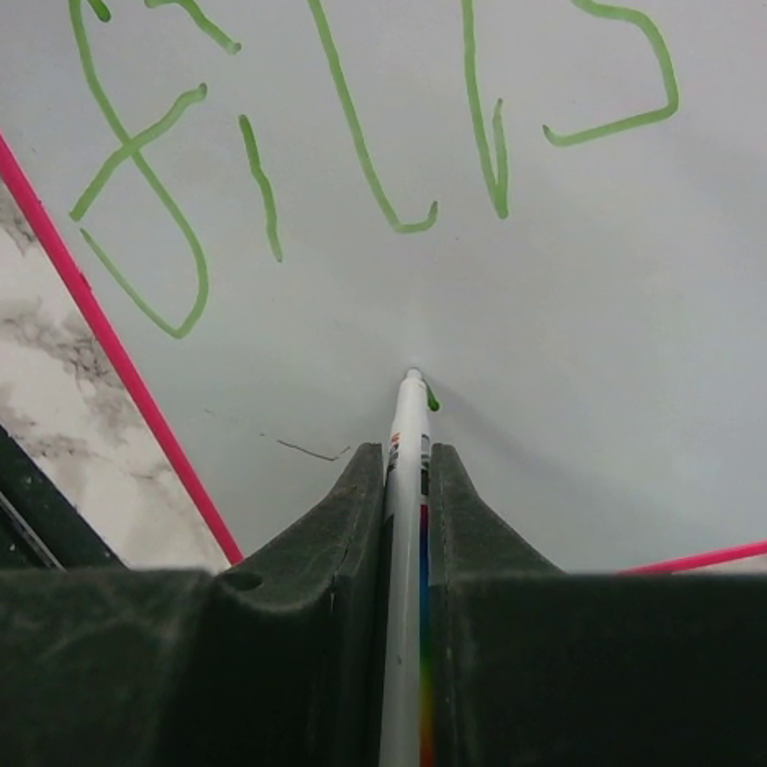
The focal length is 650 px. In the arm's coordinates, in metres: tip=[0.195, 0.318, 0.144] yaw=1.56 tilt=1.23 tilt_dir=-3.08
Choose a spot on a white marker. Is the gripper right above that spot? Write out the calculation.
White marker: pixel (410, 430)
Where the gripper would land: (412, 462)
Error right in the image ≈ -0.001 m
Error up in the image ≈ 0.008 m
Image right, in the arm's axes = (cos(yaw), sin(yaw)) = (cos(1.56), sin(1.56)) = (0.011, 1.000)
Image up, in the arm's axes = (-sin(yaw), cos(yaw)) = (-1.000, 0.011)
Move = error right · image right + error up · image up = -0.001 · (0.011, 1.000) + 0.008 · (-1.000, 0.011) = (-0.008, -0.001) m
Target = tip + move = (0.195, 0.318) + (-0.008, -0.001) = (0.187, 0.317) m
Length of the move = √((-0.008)² + (-0.001)²) = 0.008 m
Lined up (within 0.02 m)? 0.008 < 0.02, so yes
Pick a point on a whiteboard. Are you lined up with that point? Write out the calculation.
Whiteboard: pixel (648, 217)
Where the gripper would land: (412, 462)
Error right in the image ≈ 0.060 m
Error up in the image ≈ 0.064 m
Image right, in the arm's axes = (cos(yaw), sin(yaw)) = (cos(1.56), sin(1.56)) = (0.011, 1.000)
Image up, in the arm's axes = (-sin(yaw), cos(yaw)) = (-1.000, 0.011)
Move = error right · image right + error up · image up = 0.060 · (0.011, 1.000) + 0.064 · (-1.000, 0.011) = (-0.063, 0.061) m
Target = tip + move = (0.195, 0.318) + (-0.063, 0.061) = (0.132, 0.379) m
Length of the move = √((-0.063)² + 0.061²) = 0.088 m
Lined up (within 0.02 m)? 0.088 ≥ 0.02, so no
